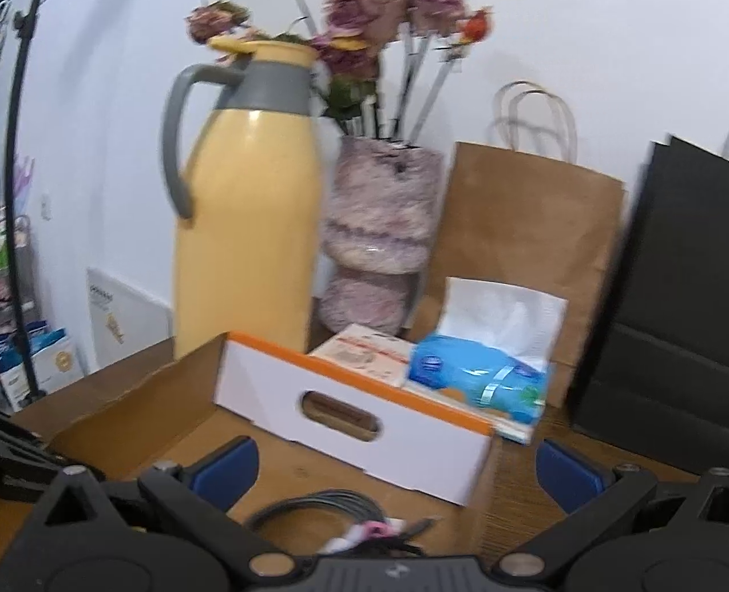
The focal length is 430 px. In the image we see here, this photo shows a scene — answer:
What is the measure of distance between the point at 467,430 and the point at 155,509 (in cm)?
23.7

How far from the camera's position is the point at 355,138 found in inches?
17.49

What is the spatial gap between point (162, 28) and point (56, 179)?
0.679m

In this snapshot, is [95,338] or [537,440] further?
[95,338]

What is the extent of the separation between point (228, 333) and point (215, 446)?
0.297 feet

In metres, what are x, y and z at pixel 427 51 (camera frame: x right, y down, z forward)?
(0.076, -0.327, 0.494)

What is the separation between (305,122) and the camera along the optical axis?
347 millimetres

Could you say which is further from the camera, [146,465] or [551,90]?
[551,90]

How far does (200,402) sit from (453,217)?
34.6 centimetres

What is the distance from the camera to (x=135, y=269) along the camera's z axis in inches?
36.25

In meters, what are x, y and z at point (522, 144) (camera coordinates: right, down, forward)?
(0.189, -0.190, 0.475)

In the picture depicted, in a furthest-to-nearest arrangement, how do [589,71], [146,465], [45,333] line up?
[45,333], [589,71], [146,465]

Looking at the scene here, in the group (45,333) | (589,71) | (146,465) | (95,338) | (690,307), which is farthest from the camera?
(45,333)

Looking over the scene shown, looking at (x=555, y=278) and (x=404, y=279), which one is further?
(x=404, y=279)

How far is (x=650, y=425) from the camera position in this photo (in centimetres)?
35.8

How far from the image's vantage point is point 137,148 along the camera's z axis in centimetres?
83.5

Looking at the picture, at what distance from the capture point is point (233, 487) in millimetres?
107

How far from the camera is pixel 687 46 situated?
0.337 m

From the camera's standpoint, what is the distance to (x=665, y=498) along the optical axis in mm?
67

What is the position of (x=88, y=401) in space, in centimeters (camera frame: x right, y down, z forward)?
(-25.5, 8.8, 32.2)

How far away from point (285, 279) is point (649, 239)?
0.341 m

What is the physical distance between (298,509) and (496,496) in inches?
6.13

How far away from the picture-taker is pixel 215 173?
31.9cm
